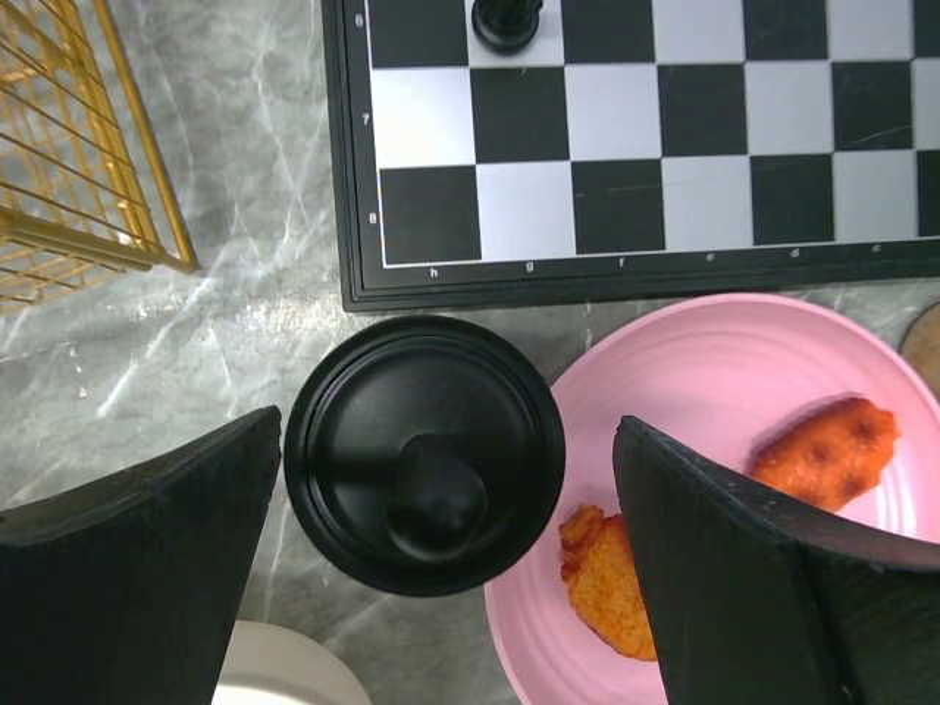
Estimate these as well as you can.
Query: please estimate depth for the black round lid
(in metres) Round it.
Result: 0.12
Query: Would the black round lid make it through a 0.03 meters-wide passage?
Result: no
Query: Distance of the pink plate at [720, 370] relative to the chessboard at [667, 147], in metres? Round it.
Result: 0.09
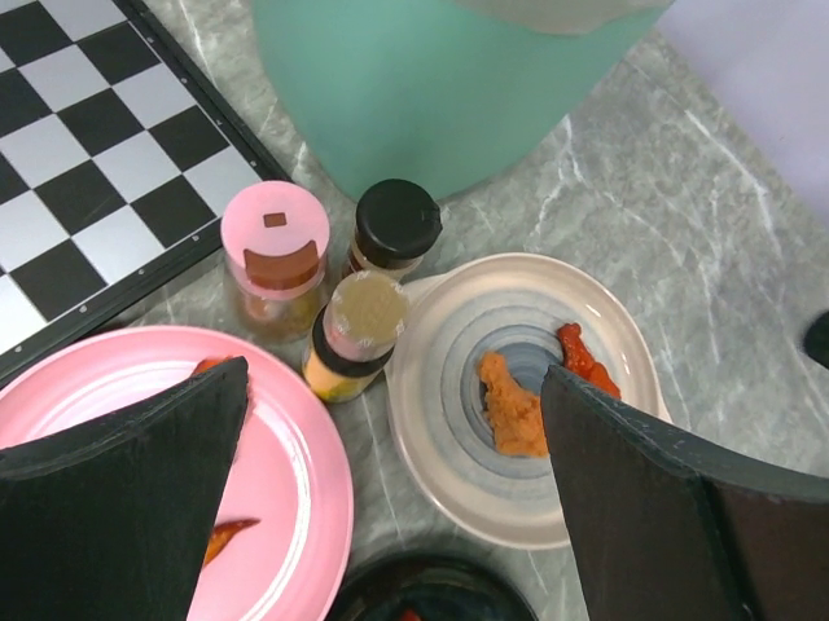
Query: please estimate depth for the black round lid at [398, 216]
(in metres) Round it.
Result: 0.24
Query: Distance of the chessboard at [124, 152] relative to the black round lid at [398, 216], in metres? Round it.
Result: 0.18
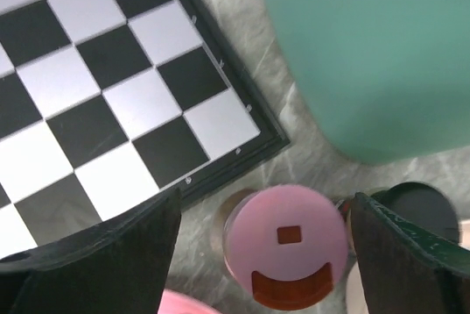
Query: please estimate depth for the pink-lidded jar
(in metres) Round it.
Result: 0.13
